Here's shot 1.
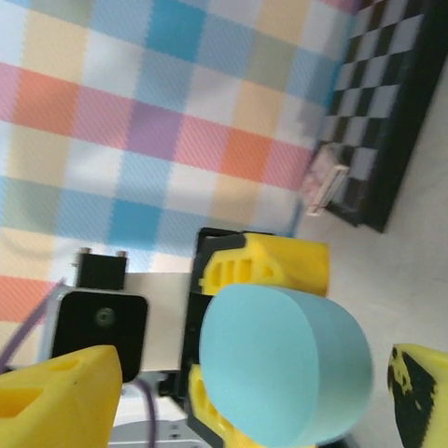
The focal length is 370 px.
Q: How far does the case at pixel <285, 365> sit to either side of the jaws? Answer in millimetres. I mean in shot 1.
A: Right: 8 millimeters.
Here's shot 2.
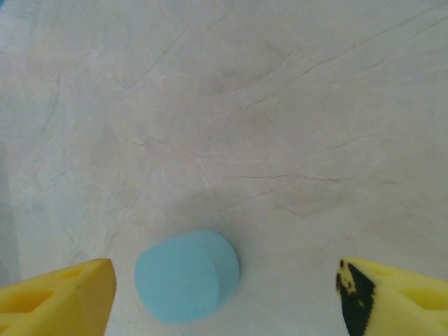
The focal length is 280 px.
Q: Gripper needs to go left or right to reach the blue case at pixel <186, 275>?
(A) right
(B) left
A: B
